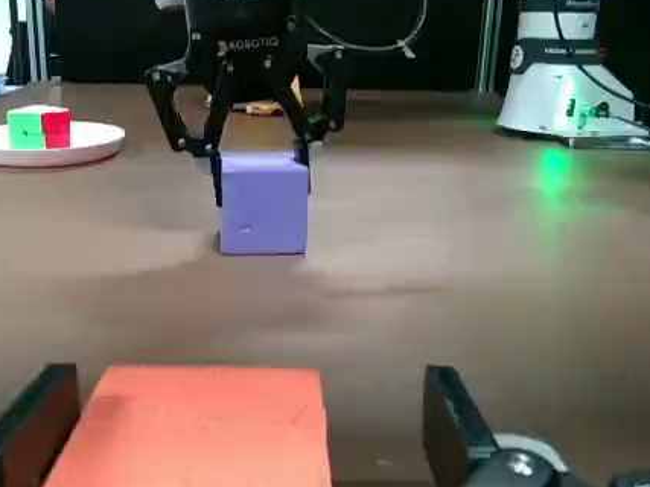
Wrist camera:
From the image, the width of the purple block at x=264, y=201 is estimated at 2.3 inches.
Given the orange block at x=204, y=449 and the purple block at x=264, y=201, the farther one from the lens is the purple block.
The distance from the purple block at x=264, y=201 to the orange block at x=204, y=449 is 10.7 inches.
